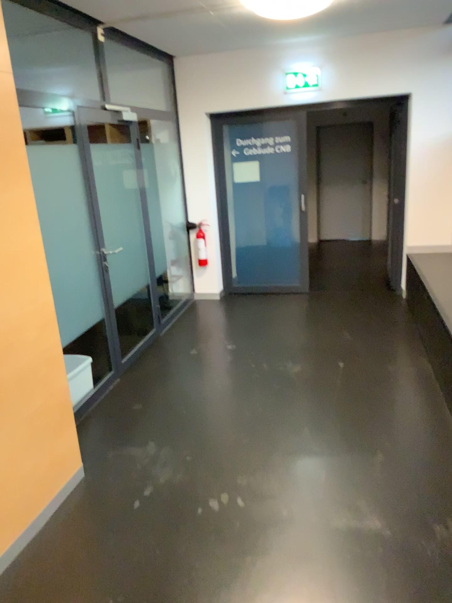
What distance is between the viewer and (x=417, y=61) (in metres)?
4.42

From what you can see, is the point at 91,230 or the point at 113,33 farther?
the point at 113,33

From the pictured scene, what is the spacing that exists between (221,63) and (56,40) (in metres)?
1.83

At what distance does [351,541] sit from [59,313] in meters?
3.61

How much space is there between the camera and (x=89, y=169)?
3479 mm

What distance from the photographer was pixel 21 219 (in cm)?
221

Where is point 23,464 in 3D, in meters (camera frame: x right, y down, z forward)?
(-0.89, 0.75, 2.21)

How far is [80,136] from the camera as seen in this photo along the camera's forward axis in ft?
11.3

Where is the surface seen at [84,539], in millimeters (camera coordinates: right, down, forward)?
(-633, 1104, 2248)

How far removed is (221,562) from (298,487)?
61 centimetres

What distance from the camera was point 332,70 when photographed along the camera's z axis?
466 centimetres

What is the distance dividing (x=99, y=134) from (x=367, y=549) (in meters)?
3.12

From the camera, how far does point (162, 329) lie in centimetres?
498

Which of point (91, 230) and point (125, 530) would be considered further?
point (91, 230)

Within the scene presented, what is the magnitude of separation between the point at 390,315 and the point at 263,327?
125cm

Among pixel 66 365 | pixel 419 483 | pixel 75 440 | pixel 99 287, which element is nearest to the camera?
pixel 419 483

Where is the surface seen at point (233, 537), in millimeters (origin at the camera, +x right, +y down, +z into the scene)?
(36, 1068, 2197)

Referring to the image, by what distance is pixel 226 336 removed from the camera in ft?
15.2

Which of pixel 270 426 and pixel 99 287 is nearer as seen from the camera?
pixel 270 426

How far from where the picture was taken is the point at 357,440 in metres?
2.88

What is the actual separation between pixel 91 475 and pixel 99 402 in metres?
0.84

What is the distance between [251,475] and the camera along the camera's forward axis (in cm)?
262

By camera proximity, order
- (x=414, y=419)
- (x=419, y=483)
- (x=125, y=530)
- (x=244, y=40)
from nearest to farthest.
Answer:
(x=125, y=530)
(x=419, y=483)
(x=414, y=419)
(x=244, y=40)
